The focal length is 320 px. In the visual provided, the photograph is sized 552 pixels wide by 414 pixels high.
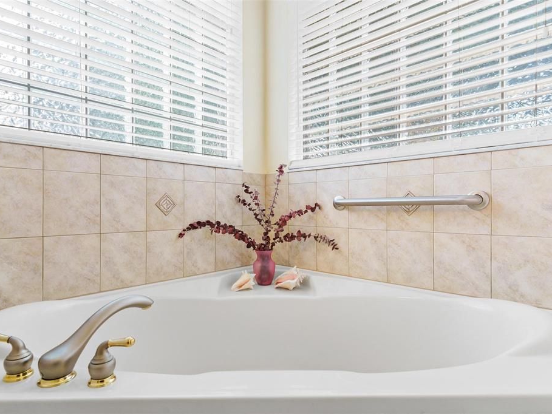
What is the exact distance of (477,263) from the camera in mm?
1199

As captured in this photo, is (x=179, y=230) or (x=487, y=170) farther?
(x=179, y=230)

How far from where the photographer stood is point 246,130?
6.00 ft

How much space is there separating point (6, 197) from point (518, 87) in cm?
175

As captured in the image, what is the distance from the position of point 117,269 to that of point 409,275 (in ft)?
3.92

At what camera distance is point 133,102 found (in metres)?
1.40

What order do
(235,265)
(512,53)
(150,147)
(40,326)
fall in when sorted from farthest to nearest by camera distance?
1. (235,265)
2. (150,147)
3. (512,53)
4. (40,326)

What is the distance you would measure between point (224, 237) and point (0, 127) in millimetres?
991

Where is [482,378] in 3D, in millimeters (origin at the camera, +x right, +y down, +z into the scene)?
(383, 319, 615)

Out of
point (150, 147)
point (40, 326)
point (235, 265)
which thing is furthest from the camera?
point (235, 265)

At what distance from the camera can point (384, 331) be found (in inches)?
48.8

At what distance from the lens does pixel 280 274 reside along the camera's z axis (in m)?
1.70

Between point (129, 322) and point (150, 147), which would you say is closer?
point (129, 322)

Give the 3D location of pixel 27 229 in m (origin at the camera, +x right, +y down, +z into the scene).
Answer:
(-0.84, 0.08, 1.06)

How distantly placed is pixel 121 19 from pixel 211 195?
0.84m

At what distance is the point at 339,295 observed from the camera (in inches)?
51.5

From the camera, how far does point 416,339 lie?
1.18m

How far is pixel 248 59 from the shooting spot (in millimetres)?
1839

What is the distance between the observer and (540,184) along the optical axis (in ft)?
3.54

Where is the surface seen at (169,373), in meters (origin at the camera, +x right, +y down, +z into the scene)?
(-0.42, 0.65, 1.24)

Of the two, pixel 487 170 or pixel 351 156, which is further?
pixel 351 156

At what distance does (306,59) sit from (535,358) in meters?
1.57

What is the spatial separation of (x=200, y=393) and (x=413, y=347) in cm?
90
